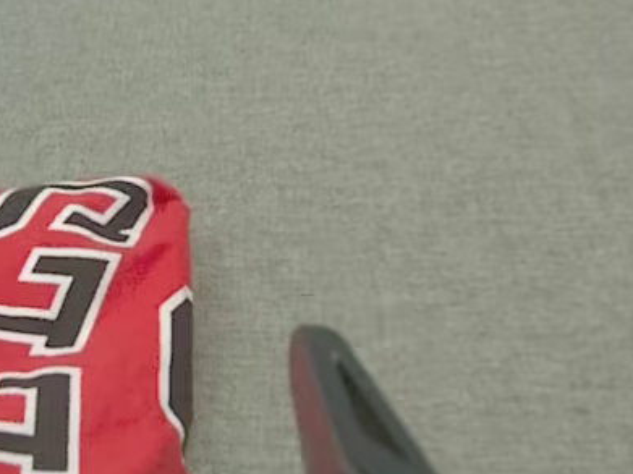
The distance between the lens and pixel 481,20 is 31 cm.
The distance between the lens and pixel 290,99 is 27 cm.
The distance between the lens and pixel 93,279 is 18 cm.
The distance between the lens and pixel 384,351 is 21 cm.
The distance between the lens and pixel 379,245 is 23 cm.
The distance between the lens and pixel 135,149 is 26 cm.
